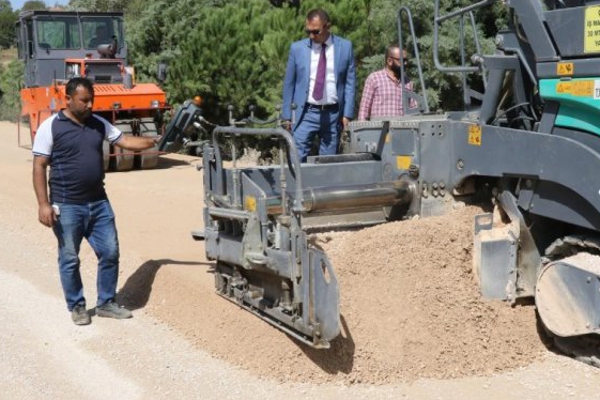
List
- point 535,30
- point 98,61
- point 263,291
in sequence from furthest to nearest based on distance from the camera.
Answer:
point 98,61 > point 263,291 > point 535,30

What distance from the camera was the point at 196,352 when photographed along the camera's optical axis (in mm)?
5252

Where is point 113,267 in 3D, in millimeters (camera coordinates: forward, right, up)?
(6105, -1368, -499)

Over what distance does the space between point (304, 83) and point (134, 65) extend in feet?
46.5

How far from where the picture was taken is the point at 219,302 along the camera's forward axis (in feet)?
19.1

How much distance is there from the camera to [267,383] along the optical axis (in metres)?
4.69

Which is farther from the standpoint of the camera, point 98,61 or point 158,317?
point 98,61

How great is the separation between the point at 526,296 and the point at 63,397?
9.16ft

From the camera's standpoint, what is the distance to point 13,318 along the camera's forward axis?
6.11 meters

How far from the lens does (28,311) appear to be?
6.26 metres

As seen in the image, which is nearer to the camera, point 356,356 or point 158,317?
point 356,356

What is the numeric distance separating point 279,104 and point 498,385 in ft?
10.5

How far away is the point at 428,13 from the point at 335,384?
7.67 m

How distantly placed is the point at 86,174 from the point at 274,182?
4.40ft

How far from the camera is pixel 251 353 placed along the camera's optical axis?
5.00 metres

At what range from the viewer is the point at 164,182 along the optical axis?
13.1 m

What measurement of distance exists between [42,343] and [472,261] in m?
2.87

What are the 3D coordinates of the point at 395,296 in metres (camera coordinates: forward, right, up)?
(4.94, 0.57, -0.58)

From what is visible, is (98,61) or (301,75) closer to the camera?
(301,75)

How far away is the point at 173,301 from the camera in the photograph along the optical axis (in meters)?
6.20

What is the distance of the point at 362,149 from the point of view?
6336 mm

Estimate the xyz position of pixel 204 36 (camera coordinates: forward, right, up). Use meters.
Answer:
(16.50, -1.90, 3.26)

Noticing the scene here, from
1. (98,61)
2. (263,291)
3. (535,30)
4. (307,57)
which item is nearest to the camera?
(535,30)
